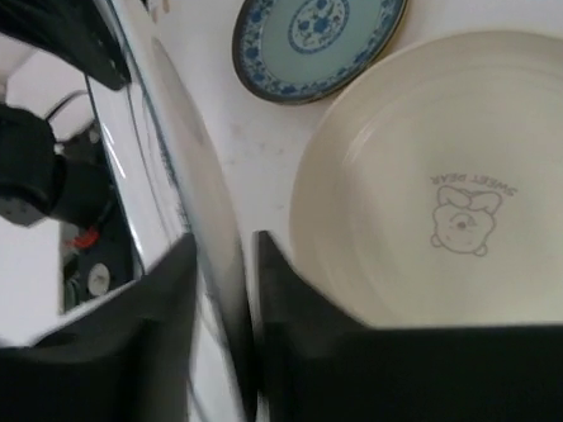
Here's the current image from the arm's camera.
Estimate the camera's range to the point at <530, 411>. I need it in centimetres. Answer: 3.2 centimetres
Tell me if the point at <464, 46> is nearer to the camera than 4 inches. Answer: No
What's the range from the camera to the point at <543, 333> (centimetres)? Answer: 3.6 centimetres
